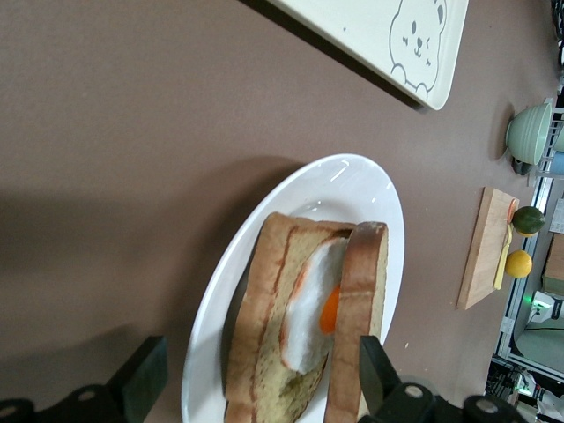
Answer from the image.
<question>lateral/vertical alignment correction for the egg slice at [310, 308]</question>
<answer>It needs 2.5 centimetres to the right and 0.6 centimetres up.</answer>
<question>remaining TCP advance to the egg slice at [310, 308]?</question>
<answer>Roughly 3.0 centimetres ahead of the tips.</answer>
